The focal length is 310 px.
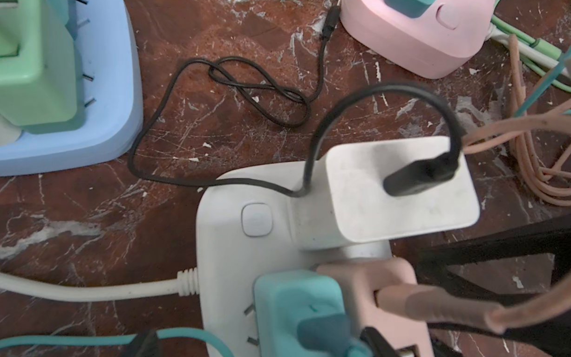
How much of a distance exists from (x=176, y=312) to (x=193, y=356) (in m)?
0.02

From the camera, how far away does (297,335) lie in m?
0.09

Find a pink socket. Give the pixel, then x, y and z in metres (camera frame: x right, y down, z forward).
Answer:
[418,30], at (0.083, -0.089, 0.206)

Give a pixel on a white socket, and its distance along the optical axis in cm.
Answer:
(229, 238), 14.8 cm

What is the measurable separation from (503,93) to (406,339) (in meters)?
0.22

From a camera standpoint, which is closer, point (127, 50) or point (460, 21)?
point (127, 50)

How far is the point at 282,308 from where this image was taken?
0.10 m

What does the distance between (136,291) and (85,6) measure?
14.0cm

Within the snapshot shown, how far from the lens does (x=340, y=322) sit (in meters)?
0.09

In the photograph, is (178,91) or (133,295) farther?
(178,91)

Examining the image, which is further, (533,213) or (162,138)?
(533,213)

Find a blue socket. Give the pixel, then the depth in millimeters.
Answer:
[103, 83], 149 millimeters

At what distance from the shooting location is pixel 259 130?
197mm

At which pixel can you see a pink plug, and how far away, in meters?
(391, 278), 0.115 meters

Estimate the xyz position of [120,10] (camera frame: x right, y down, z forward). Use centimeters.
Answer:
(-8.9, -8.5, 16.0)

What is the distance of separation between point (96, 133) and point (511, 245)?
206 millimetres

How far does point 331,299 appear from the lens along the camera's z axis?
0.10 metres

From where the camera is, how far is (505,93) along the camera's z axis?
253 millimetres

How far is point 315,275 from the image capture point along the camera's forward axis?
0.363ft

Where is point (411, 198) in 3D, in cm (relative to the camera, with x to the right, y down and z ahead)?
(4.2, 0.6, 11.1)

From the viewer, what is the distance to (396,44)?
0.21 m

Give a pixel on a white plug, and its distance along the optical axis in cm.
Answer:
(359, 193), 10.8 cm

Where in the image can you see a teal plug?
(301, 339)
